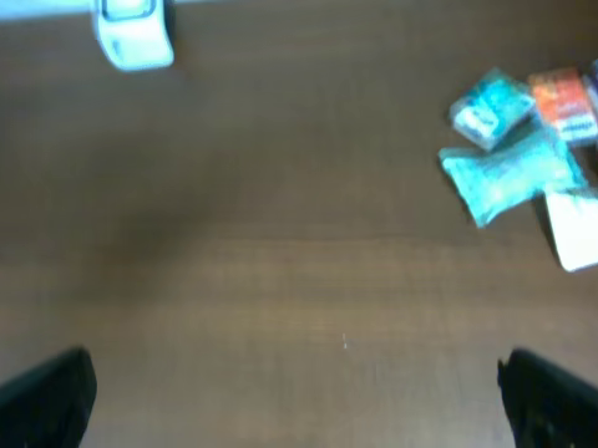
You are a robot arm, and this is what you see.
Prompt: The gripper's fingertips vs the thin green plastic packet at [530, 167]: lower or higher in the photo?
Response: Lower.

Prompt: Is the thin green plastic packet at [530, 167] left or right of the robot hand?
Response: Right.

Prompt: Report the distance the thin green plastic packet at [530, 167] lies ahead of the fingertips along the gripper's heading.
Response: About 32 centimeters.

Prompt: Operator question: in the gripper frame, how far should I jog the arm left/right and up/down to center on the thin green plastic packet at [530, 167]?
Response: 24 centimeters to the right and 5 centimeters down.

